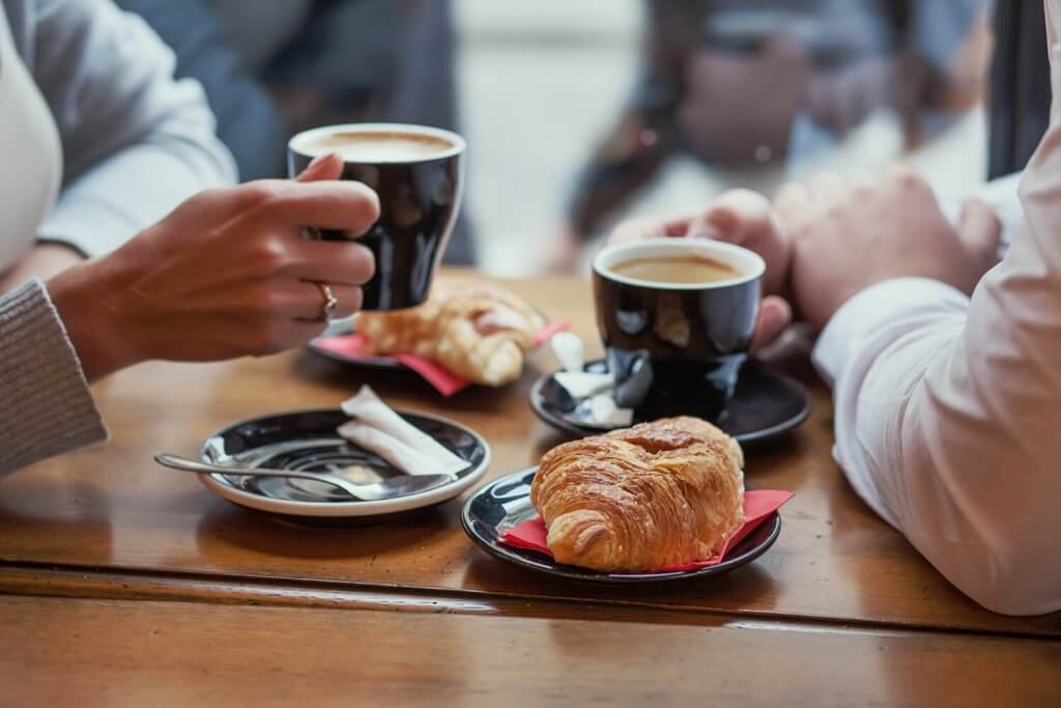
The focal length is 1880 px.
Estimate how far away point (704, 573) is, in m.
0.837
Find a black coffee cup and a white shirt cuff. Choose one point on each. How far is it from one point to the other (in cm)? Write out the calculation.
Black coffee cup: pixel (676, 321), depth ≈ 99.7 cm
White shirt cuff: pixel (875, 317), depth ≈ 99.2 cm
Offset in the image plane ≈ 10.4 cm
Depth offset = 99.7 - 99.2 = 0.5 cm
Distance = √(offset in the image plane² + depth offset²) = √(10.4² + 0.5²) = 10.4 cm
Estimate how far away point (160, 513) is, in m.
0.930
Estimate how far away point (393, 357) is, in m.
1.117
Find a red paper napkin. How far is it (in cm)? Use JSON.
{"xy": [751, 515], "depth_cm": 88.2}
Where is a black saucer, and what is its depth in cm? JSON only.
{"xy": [518, 509], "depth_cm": 89.8}
